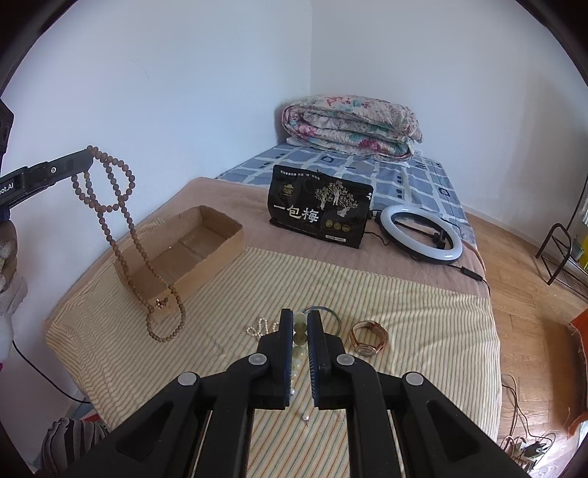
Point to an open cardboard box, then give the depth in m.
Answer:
(217, 228), 0.516 m

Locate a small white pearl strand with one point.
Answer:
(261, 327)

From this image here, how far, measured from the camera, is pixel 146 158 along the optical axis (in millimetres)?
521

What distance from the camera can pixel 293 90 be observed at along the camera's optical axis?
1.14 m

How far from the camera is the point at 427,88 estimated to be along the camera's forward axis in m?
0.98

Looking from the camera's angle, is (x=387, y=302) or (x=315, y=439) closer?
(x=315, y=439)

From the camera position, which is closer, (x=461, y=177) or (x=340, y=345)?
(x=340, y=345)

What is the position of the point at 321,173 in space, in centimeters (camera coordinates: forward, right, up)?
(46.4, 5.5, 17.7)

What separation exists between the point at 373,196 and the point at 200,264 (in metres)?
0.61

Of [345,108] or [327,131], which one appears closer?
[345,108]

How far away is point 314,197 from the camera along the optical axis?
493mm

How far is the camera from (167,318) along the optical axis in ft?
1.15

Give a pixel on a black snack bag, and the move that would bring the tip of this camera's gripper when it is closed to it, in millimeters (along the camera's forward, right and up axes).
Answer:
(320, 206), offset (366, 53, 147)

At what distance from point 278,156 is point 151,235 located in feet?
2.57

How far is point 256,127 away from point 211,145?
0.32 meters

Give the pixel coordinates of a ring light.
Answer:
[423, 234]

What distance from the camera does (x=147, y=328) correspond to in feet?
1.08

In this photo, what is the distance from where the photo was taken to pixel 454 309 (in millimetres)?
363

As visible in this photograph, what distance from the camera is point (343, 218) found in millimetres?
479

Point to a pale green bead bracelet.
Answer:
(300, 331)

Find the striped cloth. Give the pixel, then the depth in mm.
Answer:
(404, 313), 369 mm

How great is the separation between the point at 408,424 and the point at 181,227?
556mm

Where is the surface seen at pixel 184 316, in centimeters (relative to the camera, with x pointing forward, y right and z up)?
(35.6, -19.8, -10.8)
